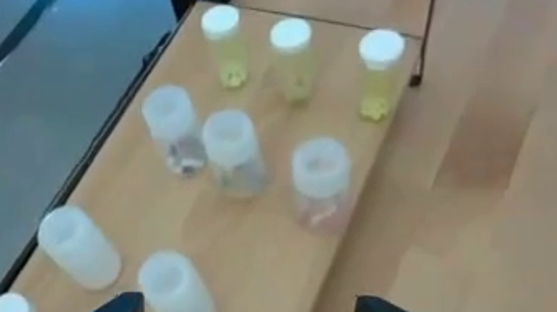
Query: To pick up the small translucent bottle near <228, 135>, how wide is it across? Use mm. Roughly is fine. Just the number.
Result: 31
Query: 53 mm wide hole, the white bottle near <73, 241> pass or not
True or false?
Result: True
